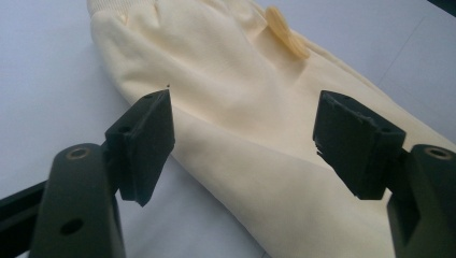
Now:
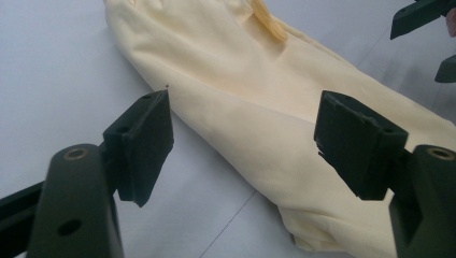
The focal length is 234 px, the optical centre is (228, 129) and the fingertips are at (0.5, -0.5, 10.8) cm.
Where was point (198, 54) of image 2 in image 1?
[201, 83]
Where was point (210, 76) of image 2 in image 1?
[215, 110]
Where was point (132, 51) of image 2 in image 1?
[122, 80]
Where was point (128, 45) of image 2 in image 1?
[117, 73]
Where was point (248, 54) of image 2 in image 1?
[260, 78]
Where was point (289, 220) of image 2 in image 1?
out of view
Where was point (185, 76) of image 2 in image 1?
[185, 114]
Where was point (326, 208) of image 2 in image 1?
out of view
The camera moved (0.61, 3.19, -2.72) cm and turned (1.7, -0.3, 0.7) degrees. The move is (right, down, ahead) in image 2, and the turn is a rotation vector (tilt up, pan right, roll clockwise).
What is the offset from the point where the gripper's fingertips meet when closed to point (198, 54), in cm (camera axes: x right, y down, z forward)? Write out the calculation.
Same point in image 1: (201, 83)
Lens distortion: small
With the camera's turn undone = (201, 83) rotated by (-1.7, 0.3, -0.7) degrees = (202, 91)
Shift in y = 91 - 54 = 37 px
Pixels from centre = 91 - 129 = -38 px
Depth = (focal length × move down - pixels from centre × move ahead) / shift = (234 × 3.19 - (-38) × (-2.72)) / 37 = (746.46 - 103.36) / 37 = 643.1 / 37 = 17.4 cm
Right of the camera = (x - centre x) × depth / focal length = (198 - 228) × 17.4 / 234 = -2.2 cm
Down from the camera = (y - centre y) × depth / focal length = (54 - 129) × 17.4 / 234 = -5.6 cm
From the fingertips = (right, down, depth) - fingertips = (-2.2, -5.6, 17.4) - (0.5, -0.5, 10.8) = (-2.7, -5.1, 6.6) cm
Between the fingers? no
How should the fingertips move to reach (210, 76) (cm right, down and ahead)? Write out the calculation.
Same point in image 1: (215, 110)
Lens distortion: small
With the camera's turn undone = (215, 110) rotated by (-1.7, 0.3, -0.7) degrees = (216, 117)
Shift in y = 117 - 76 = 41 px
Pixels from centre = 117 - 129 = -12 px
Depth = (focal length × move down - pixels from centre × move ahead) / shift = (234 × 3.19 - (-12) × (-2.72)) / 41 = (746.46 - 32.64) / 41 = 713.82 / 41 = 17.4 cm
Right of the camera = (x - centre x) × depth / focal length = (210 - 228) × 17.4 / 234 = -1.3 cm
Down from the camera = (y - centre y) × depth / focal length = (76 - 129) × 17.4 / 234 = -3.9 cm
From the fingertips = (right, down, depth) - fingertips = (-1.3, -3.9, 17.4) - (0.5, -0.5, 10.8) = (-1.8, -3.4, 6.6) cm
Between the fingers? no
